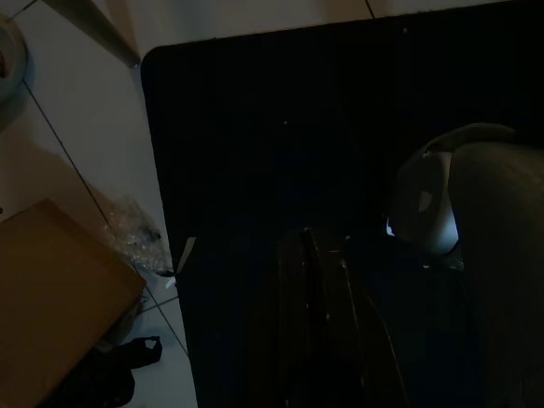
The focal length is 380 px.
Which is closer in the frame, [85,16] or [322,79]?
[85,16]

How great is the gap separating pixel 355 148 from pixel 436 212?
1.127 feet

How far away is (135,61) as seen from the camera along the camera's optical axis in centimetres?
63.1

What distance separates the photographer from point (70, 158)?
714mm

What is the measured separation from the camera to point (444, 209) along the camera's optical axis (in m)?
0.281

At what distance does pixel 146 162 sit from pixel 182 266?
0.688 ft

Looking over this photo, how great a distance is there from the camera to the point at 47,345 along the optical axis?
1.794 feet

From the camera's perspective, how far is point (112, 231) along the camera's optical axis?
0.728 metres

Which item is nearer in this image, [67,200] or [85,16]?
[85,16]

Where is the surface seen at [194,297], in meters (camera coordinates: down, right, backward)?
(0.186, -0.154, -0.744)

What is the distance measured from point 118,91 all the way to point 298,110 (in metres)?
0.324

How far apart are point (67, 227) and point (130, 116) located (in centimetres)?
24.2

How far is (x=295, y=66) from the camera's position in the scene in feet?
2.007

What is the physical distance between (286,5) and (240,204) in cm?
34.3

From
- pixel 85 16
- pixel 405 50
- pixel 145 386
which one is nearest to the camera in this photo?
pixel 85 16

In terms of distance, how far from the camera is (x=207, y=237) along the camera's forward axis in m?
0.701

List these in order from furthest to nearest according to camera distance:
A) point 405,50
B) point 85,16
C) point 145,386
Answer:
point 145,386, point 405,50, point 85,16

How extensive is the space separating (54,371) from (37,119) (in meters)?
0.457

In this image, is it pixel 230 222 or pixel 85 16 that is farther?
pixel 230 222

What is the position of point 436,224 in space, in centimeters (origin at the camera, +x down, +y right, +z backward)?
(1.6, 13.0, -29.0)

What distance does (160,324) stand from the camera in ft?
2.558

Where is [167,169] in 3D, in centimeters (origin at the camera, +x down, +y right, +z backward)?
(-6.3, -19.0, -68.0)

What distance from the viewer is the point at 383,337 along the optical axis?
69mm
